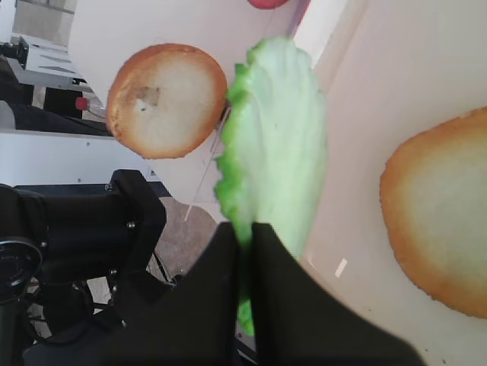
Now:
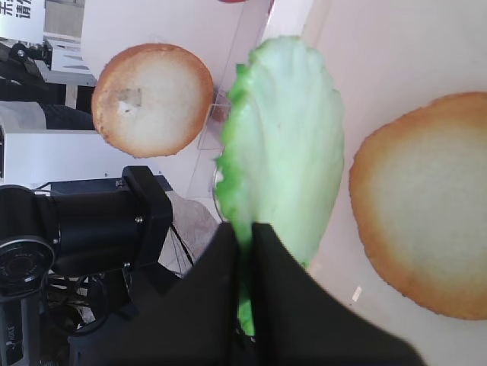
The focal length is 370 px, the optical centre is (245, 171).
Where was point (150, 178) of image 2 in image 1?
[143, 184]
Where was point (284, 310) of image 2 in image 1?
on the gripper
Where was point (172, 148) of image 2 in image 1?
[180, 150]
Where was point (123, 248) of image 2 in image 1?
[111, 255]
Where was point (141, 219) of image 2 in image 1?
[133, 225]
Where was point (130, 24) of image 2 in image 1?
[130, 26]
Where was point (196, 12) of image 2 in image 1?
[208, 18]
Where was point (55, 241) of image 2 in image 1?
[43, 244]
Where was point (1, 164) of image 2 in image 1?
out of view
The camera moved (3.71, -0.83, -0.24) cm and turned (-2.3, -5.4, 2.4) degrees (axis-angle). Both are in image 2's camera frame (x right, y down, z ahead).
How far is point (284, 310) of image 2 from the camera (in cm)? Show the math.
Same point in image 1: it moves with the camera, so can't triangulate
Depth by eye ≈ 7.0 cm
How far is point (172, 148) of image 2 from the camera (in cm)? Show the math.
Same point in image 1: (180, 150)
Lens distortion: small
Without the rotation = (180, 150) rotated by (2.3, 5.4, -2.4) degrees = (214, 137)
Parallax in x = 214 - 172 = 42 px
Pixels from centre = 214 - 245 = -31 px
Depth = (focal length × move right - pixels from centre × move ahead) / parallax = (370 × 3.71 - (-31) × (-0.24)) / 42 = (1372.7 - 7.44) / 42 = 1365.26 / 42 = 32.5 cm
